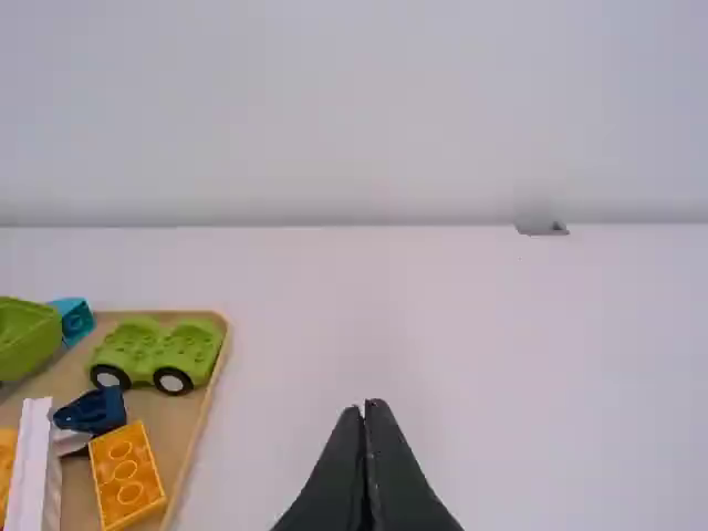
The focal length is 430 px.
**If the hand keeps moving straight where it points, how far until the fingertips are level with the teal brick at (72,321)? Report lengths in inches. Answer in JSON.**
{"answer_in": 9.5}

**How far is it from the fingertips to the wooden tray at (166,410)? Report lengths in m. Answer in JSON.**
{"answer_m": 0.272}

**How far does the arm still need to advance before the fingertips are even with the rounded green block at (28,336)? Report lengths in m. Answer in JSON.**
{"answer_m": 0.194}

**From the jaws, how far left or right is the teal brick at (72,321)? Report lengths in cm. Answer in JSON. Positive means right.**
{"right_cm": -25.0}

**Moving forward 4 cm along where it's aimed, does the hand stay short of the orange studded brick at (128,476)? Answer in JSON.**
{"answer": true}

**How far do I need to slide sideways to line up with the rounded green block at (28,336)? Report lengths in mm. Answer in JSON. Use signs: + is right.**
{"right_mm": -250}

